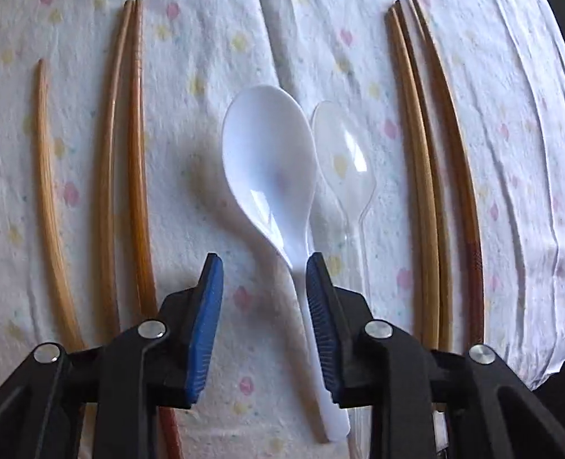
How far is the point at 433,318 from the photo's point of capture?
158 millimetres

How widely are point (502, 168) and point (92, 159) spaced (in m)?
0.211

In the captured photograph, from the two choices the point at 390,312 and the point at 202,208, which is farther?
the point at 390,312

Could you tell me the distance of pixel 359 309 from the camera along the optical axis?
0.095 meters

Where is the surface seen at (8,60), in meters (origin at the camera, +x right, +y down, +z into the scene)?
(-0.125, -0.072, 0.106)

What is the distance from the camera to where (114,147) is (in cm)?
12.3

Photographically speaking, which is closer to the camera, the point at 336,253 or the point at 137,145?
the point at 137,145

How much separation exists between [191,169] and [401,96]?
10.5 cm

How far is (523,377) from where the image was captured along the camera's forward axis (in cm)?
19.0

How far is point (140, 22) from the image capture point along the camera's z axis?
119 mm

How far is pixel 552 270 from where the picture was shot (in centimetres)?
19.1

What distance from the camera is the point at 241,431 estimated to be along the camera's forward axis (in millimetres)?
142

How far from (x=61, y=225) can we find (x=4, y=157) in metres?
0.041

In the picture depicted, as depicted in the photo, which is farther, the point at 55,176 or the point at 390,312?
the point at 390,312

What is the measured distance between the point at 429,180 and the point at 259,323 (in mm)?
101

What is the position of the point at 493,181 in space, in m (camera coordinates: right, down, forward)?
(0.121, -0.023, 0.171)

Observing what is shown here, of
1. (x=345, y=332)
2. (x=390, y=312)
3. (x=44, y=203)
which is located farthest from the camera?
(x=390, y=312)

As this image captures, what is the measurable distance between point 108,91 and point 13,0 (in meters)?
0.083

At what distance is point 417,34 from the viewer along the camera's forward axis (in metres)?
0.155

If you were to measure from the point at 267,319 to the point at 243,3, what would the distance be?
0.458ft

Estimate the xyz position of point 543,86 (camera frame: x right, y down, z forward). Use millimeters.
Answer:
(194, -95, 185)

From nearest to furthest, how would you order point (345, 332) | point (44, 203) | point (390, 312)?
point (345, 332) → point (44, 203) → point (390, 312)

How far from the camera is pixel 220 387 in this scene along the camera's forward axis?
139mm
